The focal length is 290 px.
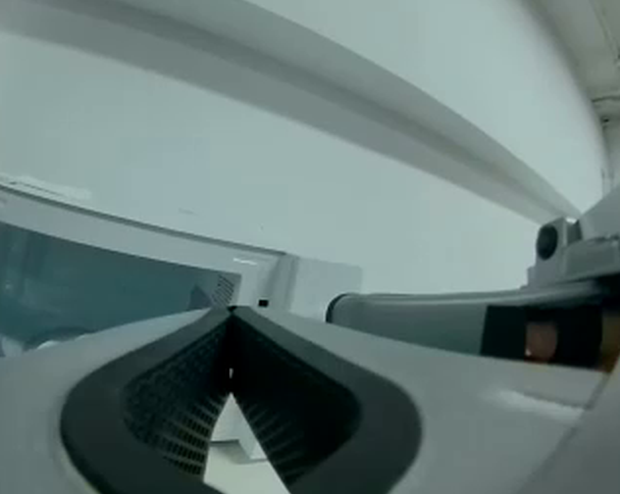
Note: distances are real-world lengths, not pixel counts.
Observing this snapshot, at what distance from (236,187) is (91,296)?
384mm

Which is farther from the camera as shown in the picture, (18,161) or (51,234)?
(18,161)

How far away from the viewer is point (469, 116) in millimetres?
914

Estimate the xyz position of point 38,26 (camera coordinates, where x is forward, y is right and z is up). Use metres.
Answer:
(0.339, -0.571, 0.447)

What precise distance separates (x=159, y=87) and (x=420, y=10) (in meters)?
0.862

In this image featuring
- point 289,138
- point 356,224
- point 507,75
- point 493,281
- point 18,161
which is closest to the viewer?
point 18,161

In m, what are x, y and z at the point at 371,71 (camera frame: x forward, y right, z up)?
(0.693, 0.182, 0.444)

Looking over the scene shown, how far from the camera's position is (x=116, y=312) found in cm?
46.6

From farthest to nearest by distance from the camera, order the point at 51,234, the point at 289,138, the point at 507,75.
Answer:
the point at 507,75, the point at 289,138, the point at 51,234

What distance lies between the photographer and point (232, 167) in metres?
0.644

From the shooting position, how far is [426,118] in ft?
3.064

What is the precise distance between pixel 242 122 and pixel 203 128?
0.100m

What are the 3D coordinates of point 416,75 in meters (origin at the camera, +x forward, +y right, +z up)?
(0.746, 0.325, 0.460)

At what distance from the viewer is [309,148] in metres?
0.754

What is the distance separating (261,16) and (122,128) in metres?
0.394

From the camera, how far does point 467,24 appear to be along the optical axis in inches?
37.57

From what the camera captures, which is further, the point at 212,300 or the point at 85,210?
the point at 212,300

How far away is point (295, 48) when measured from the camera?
61.4cm

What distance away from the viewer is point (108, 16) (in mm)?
422

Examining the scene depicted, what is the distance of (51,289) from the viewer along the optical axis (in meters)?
0.401

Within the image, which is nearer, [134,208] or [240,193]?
[134,208]

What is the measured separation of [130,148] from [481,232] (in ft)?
4.530

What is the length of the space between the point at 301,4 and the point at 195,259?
1.986 feet
